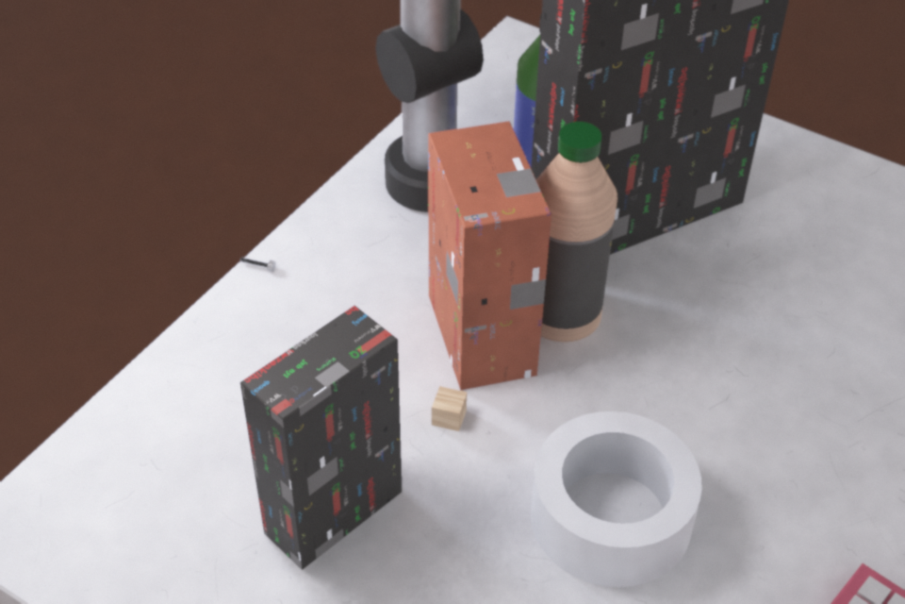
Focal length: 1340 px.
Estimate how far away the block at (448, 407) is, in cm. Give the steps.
Physical size ≈ 3.0 cm
Edges: (444, 428), (453, 388)
Size in the image = √((453 − 444)² + (428 − 388)²) = 41 px
Distance from the camera = focal length × physical size ÷ size in the image = 1340 × 3.0 ÷ 41 = 98.0 cm
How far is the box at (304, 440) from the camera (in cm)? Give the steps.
Physical size ≈ 10.3 cm
Edges: (251, 449), (400, 425)
Size in the image = √((400 − 251)² + (449 − 425)²) = 151 px
Distance from the camera = focal length × physical size ÷ size in the image = 1340 × 10.3 ÷ 151 = 91.4 cm
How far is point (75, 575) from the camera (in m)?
0.903
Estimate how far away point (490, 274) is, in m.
0.933
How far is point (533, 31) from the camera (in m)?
1.341
